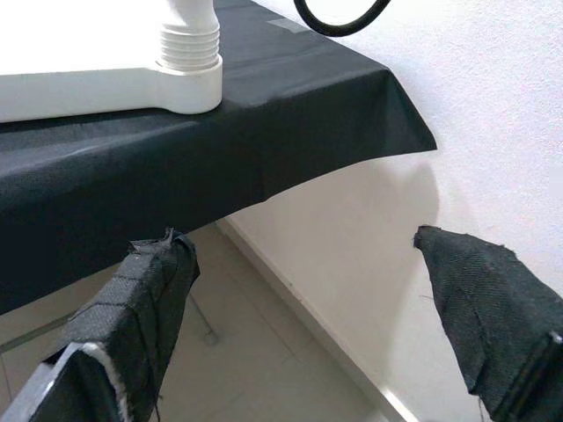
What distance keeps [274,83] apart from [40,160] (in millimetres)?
235

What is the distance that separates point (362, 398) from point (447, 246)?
833 mm

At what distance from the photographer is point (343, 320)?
790mm

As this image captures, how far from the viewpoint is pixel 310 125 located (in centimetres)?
40.1

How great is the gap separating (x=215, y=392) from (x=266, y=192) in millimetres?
572

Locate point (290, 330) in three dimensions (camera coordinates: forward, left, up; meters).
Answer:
(0.877, -0.020, -0.294)

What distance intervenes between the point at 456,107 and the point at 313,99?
16.5 cm

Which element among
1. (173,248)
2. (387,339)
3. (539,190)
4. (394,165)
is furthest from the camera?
(387,339)

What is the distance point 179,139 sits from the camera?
0.312 metres

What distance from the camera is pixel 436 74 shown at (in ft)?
1.336

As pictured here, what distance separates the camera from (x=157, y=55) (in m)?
0.291

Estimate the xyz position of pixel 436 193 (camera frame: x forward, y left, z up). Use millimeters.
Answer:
(465, -202, 22)

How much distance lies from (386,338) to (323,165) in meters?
0.425

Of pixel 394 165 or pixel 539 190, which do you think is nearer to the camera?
pixel 539 190

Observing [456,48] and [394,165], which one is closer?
[456,48]

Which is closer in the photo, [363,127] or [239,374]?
[363,127]

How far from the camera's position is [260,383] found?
798mm

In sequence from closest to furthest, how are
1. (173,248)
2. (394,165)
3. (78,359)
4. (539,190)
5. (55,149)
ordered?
(78,359), (173,248), (55,149), (539,190), (394,165)

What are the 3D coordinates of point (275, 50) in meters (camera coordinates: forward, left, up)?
(0.463, 0.009, 0.209)

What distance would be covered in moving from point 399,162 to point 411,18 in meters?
0.178

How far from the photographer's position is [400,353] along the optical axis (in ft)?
2.232

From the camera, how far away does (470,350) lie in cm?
7.7

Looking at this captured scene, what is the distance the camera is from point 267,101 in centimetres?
35.7
